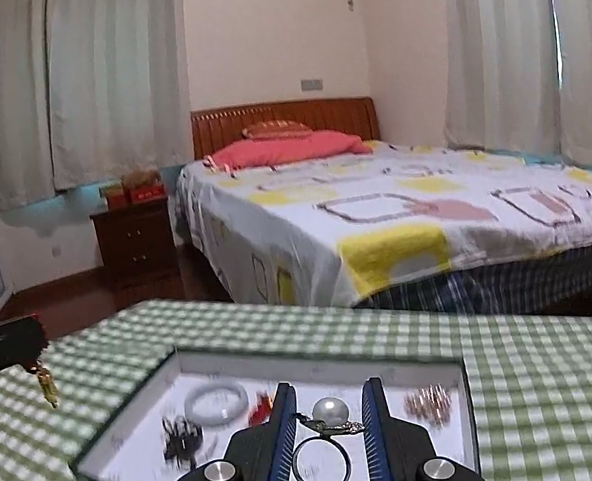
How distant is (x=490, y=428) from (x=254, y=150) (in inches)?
82.28

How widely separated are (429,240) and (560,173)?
1.07 m

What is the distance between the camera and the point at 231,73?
2531 millimetres

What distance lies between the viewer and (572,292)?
90.9cm

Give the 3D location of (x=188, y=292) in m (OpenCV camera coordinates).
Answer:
(-0.560, 0.258, 2.019)

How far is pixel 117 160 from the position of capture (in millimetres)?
2270

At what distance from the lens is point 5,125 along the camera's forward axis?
75.58 inches

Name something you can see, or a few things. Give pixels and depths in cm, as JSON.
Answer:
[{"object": "white tray", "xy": [461, 446], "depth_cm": 28.3}]

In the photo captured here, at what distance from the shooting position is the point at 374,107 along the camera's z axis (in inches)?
115.05

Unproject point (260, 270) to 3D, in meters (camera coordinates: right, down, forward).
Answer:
(-0.089, 0.073, 0.995)

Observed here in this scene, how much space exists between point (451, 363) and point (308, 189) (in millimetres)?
868

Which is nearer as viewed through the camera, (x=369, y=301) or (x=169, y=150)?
(x=369, y=301)

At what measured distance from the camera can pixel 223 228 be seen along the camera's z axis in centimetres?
133.7

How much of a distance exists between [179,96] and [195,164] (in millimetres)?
453

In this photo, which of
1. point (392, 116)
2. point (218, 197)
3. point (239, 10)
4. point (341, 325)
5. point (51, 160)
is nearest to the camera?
point (341, 325)

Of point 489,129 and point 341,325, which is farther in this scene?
point 489,129

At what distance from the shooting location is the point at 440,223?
711 mm

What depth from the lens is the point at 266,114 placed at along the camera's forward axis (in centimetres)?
263.0
